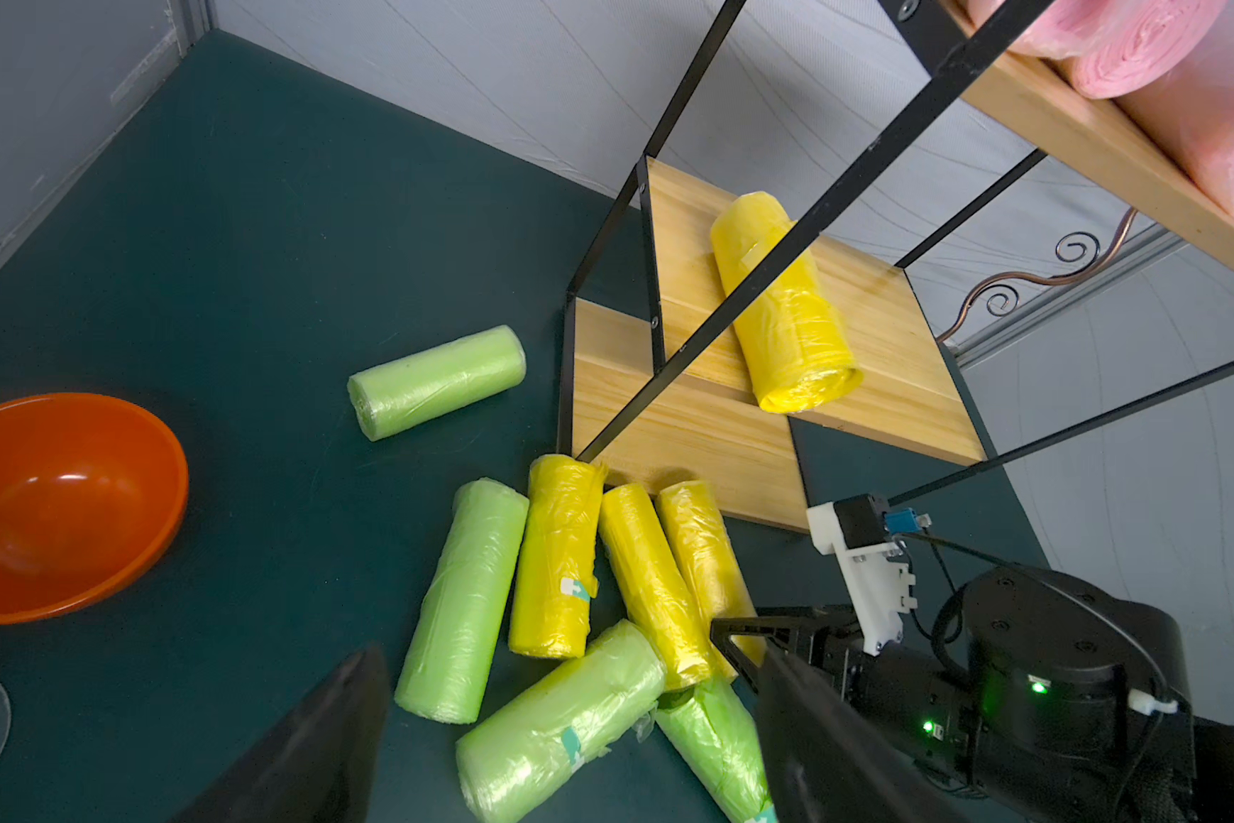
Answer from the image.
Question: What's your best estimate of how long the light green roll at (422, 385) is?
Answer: 138 millimetres.

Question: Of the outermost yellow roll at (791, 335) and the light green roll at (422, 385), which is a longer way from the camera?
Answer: The light green roll.

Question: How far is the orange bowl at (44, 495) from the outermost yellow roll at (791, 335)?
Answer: 424 millimetres.

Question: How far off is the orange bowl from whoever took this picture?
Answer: 263 millimetres.

